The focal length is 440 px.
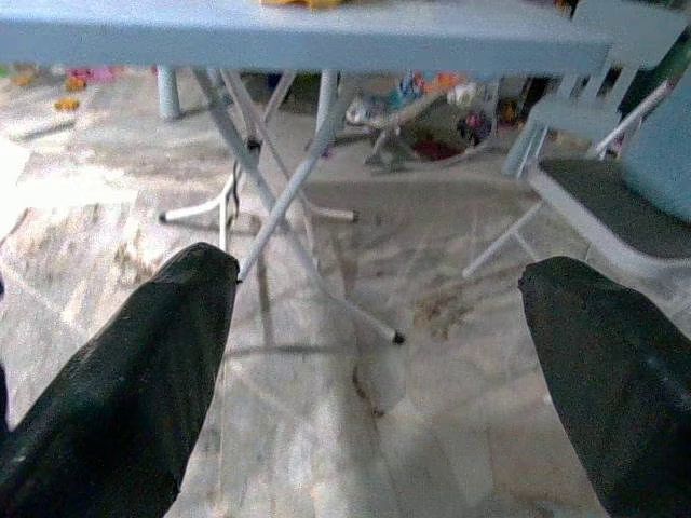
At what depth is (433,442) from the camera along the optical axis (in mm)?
887

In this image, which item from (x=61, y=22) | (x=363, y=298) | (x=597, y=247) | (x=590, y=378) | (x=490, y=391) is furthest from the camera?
(x=363, y=298)

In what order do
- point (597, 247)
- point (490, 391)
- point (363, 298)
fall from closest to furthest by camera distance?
point (597, 247)
point (490, 391)
point (363, 298)

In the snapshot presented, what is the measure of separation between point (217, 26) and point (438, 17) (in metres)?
0.26

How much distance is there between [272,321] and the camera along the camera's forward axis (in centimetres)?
105.8

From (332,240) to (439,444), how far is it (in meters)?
0.64

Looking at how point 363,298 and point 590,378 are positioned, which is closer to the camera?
point 590,378

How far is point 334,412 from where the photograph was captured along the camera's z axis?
2.986 feet

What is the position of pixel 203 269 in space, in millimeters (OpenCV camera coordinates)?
(-27, 3, 85)

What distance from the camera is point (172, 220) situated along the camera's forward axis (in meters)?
1.28

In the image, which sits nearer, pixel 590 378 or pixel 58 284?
pixel 590 378

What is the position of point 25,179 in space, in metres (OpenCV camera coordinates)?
(-0.981, -0.236, 1.367)

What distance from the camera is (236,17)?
43.8 cm

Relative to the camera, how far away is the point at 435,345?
105.7 cm

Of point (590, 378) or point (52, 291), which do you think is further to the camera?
point (52, 291)

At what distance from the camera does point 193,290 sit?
7.5 centimetres

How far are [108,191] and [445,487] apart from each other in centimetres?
123.4

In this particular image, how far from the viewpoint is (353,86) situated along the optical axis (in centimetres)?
65.5

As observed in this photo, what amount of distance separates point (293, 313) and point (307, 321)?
0.04 metres

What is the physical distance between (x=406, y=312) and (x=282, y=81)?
0.63 metres

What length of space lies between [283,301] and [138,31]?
0.78 m

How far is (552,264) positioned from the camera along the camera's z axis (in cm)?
9.4

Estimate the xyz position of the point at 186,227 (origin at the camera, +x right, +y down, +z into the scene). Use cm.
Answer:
(-45.0, -8.2, 126.8)
